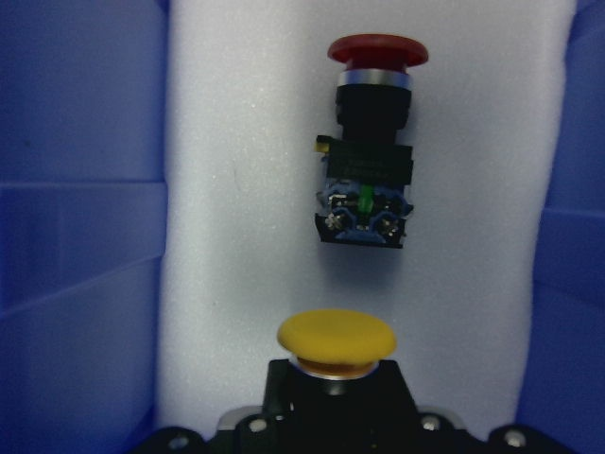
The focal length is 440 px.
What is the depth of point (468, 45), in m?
0.191
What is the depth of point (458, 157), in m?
0.196
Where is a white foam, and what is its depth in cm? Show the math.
Position in the image: (252, 84)
Opposite edges: (169, 210), (537, 223)
Size in the image = sqrt((537 - 169)^2 + (223 - 210)^2) = 368 px
Actual size ≈ 16.6 cm
Distance = focal length * actual size / size in the image = 440 * 16.6 / 368 = 19.8 cm
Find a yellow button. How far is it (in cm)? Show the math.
Position in the image: (326, 336)
Opposite edges: (278, 333), (395, 340)
Size in the image = sqrt((395 - 278)^2 + (340 - 333)^2) = 117 px
Actual size ≈ 3.8 cm
Distance = focal length * actual size / size in the image = 440 * 3.8 / 117 = 14.3 cm
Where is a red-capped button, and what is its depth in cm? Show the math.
Position in the image: (391, 52)
Opposite edges: (328, 50), (427, 55)
Size in the image = sqrt((427 - 328)^2 + (55 - 50)^2) = 99 px
Actual size ≈ 3.7 cm
Distance = focal length * actual size / size in the image = 440 * 3.7 / 99 = 16.4 cm
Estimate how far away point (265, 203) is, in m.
0.198
